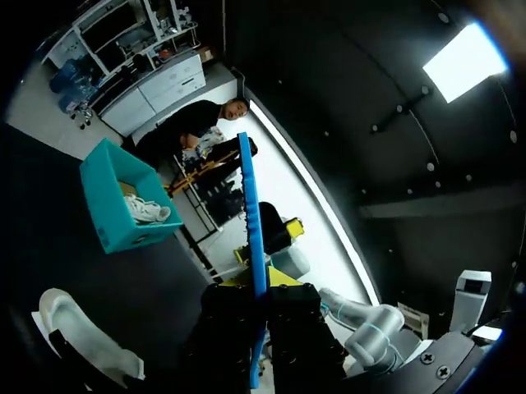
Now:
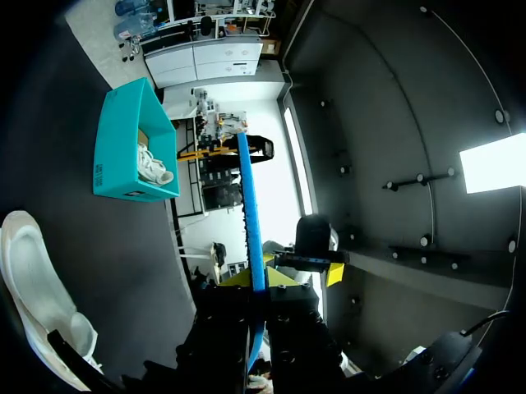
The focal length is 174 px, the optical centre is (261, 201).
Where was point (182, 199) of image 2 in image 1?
[194, 225]
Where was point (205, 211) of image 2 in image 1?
[218, 227]
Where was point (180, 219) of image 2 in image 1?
[199, 244]
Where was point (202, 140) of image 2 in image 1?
[187, 165]
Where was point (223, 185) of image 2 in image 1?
[225, 196]
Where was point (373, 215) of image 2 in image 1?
[373, 162]
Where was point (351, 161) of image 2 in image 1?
[331, 122]
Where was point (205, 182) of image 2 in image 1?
[207, 201]
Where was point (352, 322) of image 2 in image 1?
[398, 271]
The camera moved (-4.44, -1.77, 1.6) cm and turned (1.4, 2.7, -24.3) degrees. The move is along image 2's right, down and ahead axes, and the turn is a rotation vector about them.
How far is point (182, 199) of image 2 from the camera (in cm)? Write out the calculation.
Same point in image 1: (194, 225)
Lens distortion: too large to triangulate
Depth by eye ~ 294.9 cm
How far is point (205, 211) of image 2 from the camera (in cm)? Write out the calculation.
Same point in image 1: (218, 227)
Lens distortion: small
With the camera's turn undone = (218, 227) rotated by (-1.4, -2.7, 24.3) degrees = (201, 210)
Disparity in x = 201 - 205 = -4 px, too small to triangulate
Depth by eye ~ 257.3 cm
